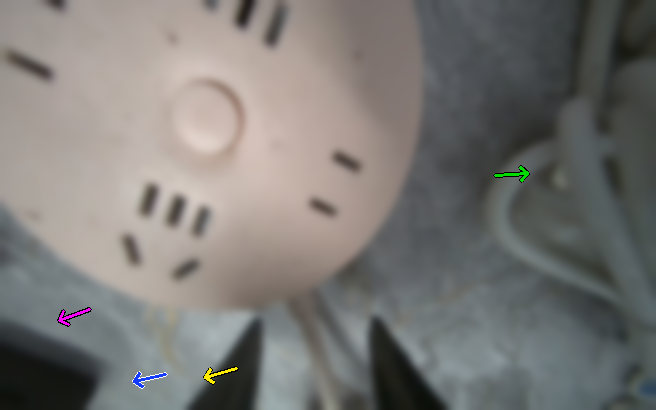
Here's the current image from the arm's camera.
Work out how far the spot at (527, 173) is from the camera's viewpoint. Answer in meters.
0.080 m
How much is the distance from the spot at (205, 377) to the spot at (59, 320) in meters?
0.064 m
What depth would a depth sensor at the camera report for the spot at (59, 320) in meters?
0.093 m
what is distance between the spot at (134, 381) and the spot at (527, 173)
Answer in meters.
0.185 m
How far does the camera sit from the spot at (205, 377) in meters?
0.113 m
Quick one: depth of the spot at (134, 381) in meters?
0.108 m
